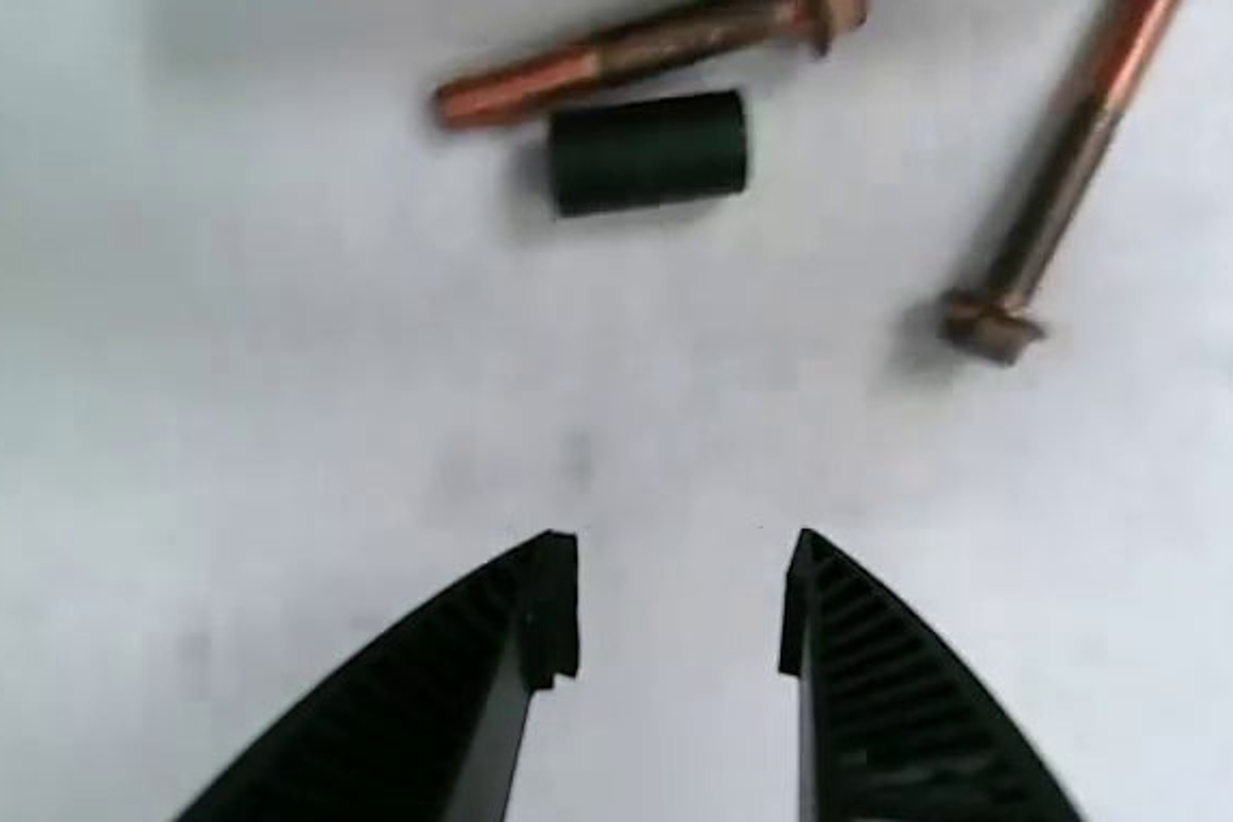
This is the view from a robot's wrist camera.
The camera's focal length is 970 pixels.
**will need to grip the loose sleeve, how wide is it
(Unit: mm)**
18 millimetres.

**Looking at this picture, how long is the loose sleeve (mm)?**
36 millimetres.

**What depth would a depth sensor at the camera report for the loose sleeve (mm)?**
172 millimetres.

